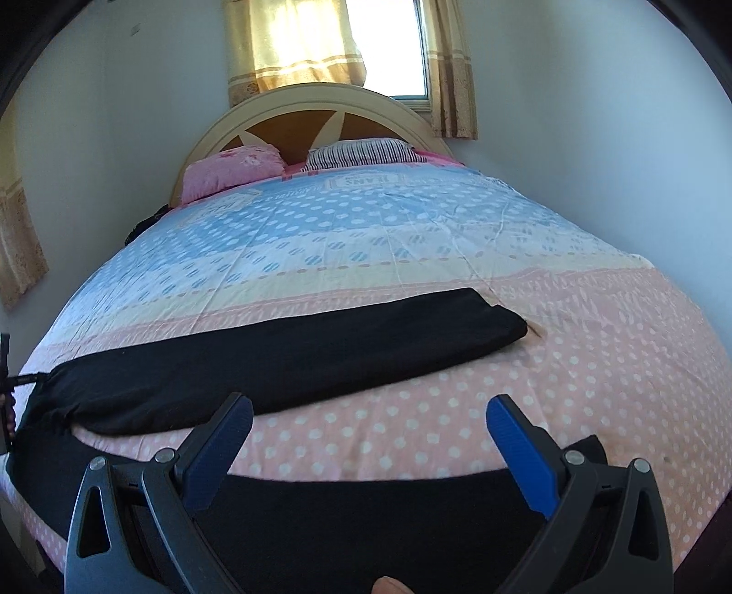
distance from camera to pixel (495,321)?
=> approximately 27.1 cm
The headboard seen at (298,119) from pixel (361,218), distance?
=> approximately 130.0 cm
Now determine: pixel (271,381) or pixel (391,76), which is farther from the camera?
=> pixel (391,76)
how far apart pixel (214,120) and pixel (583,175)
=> approximately 227.4 cm
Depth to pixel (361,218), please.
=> approximately 60.8 cm
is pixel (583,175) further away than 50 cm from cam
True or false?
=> true
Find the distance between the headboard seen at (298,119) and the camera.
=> approximately 136.7 cm
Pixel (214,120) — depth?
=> approximately 131.0 cm
